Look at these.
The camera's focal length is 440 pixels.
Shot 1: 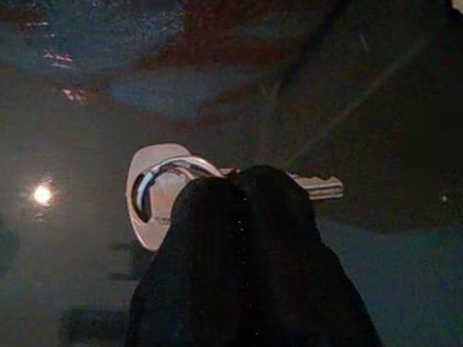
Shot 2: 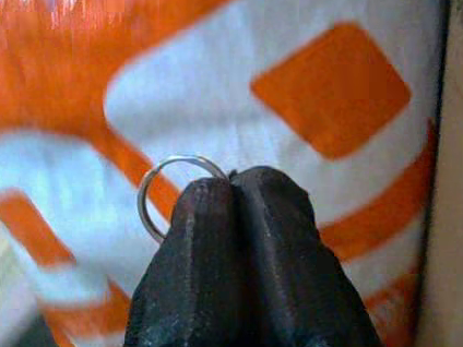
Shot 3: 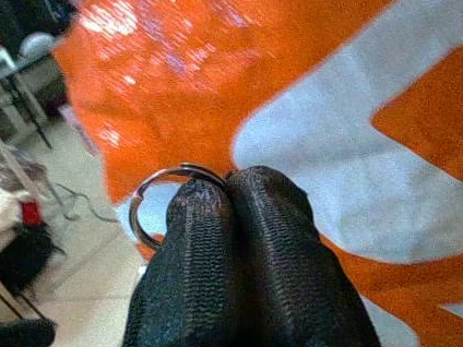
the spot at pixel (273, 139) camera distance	20.7 centimetres.
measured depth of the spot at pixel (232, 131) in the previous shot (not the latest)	19.0 centimetres.
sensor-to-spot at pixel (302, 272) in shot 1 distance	6.7 centimetres.
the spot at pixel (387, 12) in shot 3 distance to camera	16.6 centimetres.
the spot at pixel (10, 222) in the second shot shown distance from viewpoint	27.1 centimetres.
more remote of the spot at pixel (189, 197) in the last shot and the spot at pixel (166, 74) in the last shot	The spot at pixel (166, 74) in the last shot.
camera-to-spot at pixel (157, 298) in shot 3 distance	6.3 centimetres.
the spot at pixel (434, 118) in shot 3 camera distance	18.3 centimetres.
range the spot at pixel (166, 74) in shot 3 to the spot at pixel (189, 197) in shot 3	14.7 centimetres.
